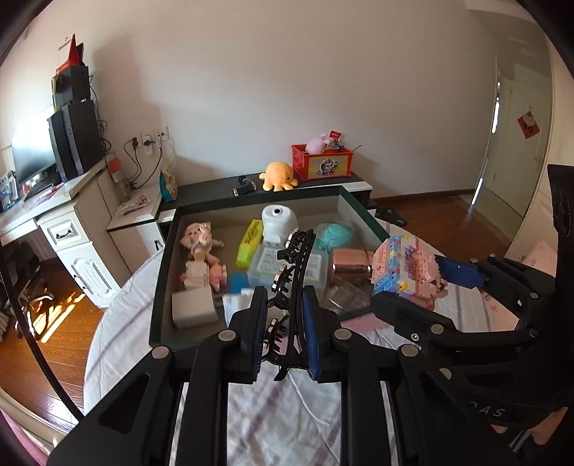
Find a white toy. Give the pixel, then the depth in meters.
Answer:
(278, 222), 0.301 meters

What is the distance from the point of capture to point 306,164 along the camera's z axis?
1.20 meters

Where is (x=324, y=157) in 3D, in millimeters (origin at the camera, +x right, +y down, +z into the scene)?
(248, -448, 1197)

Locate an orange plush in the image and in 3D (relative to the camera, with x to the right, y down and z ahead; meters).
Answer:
(278, 176), at (-0.017, -0.305, 1.104)

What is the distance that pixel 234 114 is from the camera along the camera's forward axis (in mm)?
1104

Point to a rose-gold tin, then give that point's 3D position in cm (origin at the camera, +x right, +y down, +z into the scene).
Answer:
[349, 263], at (7.8, 3.2, 24.3)

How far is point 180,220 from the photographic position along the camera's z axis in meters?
0.32

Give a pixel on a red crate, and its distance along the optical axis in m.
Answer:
[320, 161], 1.208 m

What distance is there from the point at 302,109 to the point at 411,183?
129.7 cm

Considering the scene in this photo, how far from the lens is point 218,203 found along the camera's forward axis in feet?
1.11

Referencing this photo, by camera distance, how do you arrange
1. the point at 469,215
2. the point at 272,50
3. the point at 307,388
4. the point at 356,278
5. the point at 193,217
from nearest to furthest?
the point at 307,388 → the point at 356,278 → the point at 193,217 → the point at 272,50 → the point at 469,215

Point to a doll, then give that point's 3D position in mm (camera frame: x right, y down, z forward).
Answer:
[199,238], at (-104, 3, 269)

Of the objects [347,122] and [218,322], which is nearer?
[218,322]

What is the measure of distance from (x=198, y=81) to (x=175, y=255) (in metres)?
1.13

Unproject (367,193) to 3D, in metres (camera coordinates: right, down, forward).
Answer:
(0.512, -0.251, 1.225)

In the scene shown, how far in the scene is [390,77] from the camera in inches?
45.25

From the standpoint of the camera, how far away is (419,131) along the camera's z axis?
147.5 centimetres

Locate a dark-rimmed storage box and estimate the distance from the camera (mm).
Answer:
(161, 272), 221 mm

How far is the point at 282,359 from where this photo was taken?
0.10 meters

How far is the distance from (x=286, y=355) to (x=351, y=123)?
1549 mm

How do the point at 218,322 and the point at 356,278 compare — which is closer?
the point at 218,322

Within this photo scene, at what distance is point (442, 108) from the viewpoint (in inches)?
54.23

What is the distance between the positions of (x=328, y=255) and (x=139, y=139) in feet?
4.22
